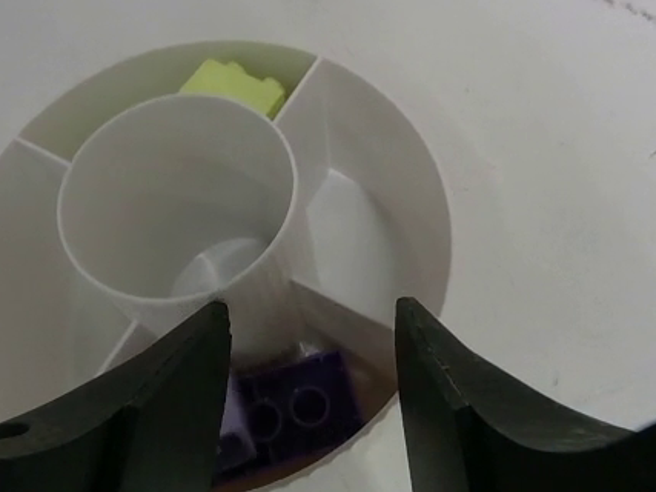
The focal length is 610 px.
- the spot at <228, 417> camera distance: 0.19 m
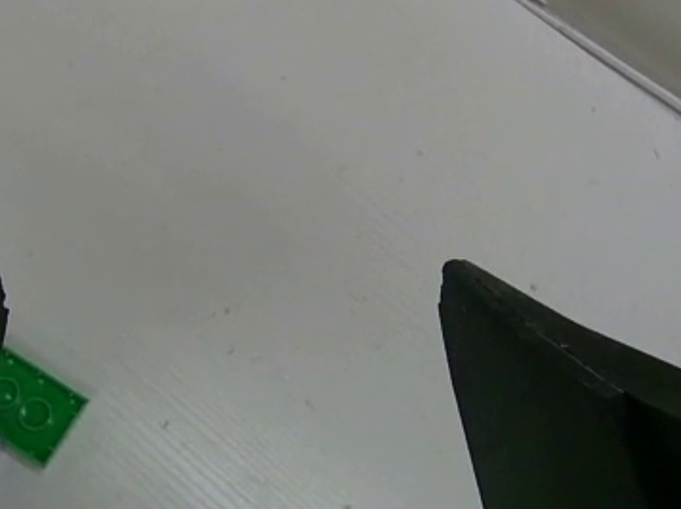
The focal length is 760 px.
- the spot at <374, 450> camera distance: 0.35 m
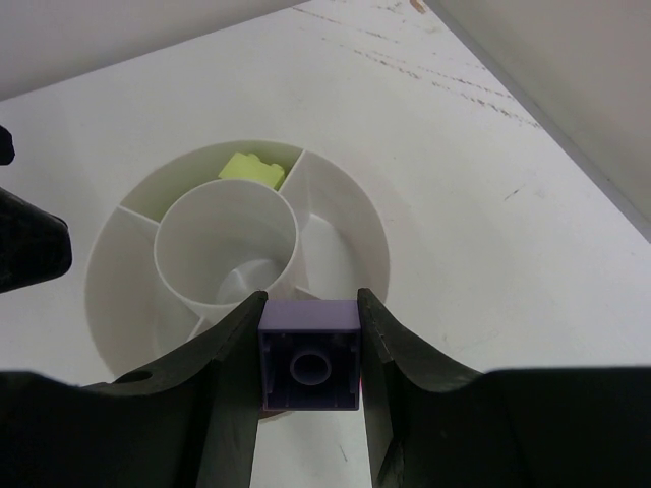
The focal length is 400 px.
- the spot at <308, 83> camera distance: 0.37 m
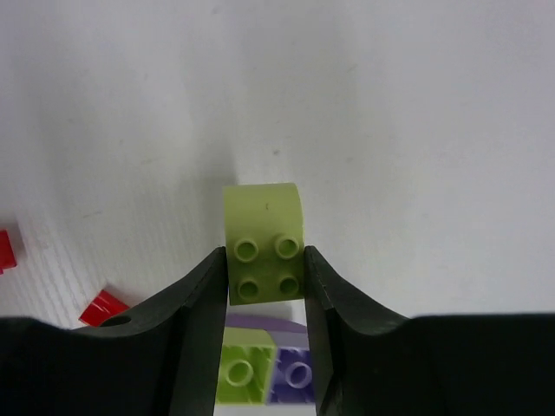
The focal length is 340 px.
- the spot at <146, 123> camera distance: 0.18 m
